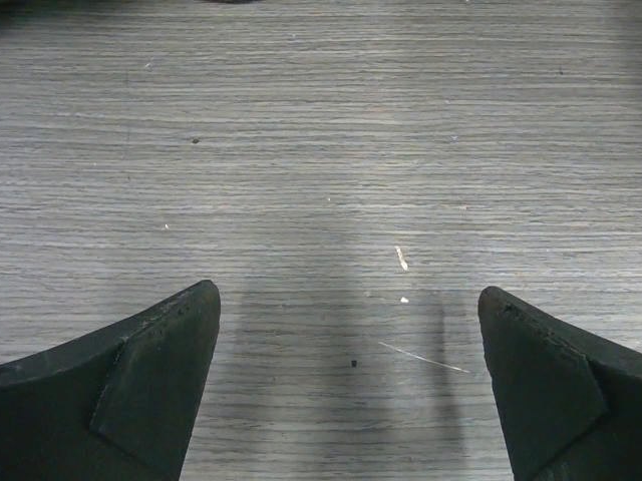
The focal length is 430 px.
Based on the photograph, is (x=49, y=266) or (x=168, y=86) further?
(x=168, y=86)

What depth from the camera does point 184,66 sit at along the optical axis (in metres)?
0.213

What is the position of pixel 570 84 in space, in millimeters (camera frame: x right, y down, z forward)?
(119, -75, 198)

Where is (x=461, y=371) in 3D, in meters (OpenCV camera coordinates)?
(0.054, 0.050, 0.163)

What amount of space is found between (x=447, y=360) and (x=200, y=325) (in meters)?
0.093

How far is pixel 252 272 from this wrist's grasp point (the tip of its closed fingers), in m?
0.048

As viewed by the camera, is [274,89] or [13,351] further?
[274,89]

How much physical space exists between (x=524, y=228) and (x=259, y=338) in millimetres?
119

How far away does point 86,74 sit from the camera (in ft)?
0.704

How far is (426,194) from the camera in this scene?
0.185 metres

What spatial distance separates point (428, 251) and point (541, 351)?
3.34 inches

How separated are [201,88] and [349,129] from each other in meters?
0.073

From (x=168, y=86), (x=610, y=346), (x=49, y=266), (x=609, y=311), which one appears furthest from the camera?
(x=168, y=86)

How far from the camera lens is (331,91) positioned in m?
0.204

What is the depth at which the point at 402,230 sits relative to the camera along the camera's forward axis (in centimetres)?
18.1

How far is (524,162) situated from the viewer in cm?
18.7

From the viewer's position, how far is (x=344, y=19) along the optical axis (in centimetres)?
21.7

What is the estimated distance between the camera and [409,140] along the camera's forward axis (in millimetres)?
194

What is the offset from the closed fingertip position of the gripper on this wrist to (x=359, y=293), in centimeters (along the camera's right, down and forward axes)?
(0.7, 0.2, 2.5)

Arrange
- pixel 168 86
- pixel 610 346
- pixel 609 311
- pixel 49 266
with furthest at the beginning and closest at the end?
pixel 168 86 > pixel 49 266 > pixel 609 311 > pixel 610 346

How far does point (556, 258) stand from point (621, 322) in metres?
0.035

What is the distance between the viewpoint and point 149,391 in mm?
102

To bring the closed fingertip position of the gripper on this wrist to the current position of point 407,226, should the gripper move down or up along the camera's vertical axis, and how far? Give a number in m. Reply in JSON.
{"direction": "up", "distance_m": 0.025}

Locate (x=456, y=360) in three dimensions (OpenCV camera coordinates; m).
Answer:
(0.053, 0.046, 0.164)

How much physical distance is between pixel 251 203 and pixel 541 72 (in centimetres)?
15.1

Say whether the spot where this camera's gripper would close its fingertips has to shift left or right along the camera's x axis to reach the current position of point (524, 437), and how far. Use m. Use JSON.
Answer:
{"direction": "right", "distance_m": 0.042}
